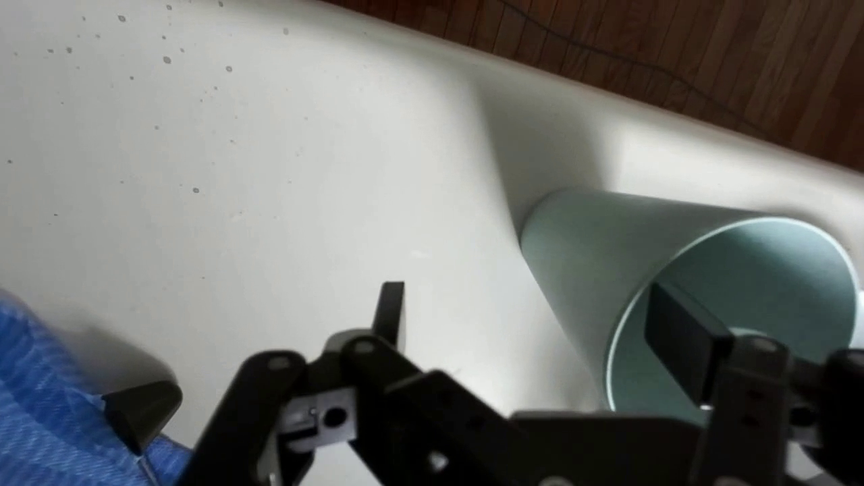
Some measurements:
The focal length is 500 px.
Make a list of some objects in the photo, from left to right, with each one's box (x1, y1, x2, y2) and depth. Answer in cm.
- blue cloth: [0, 302, 190, 486], 23.5 cm
- black plastic part: [103, 381, 182, 456], 24.2 cm

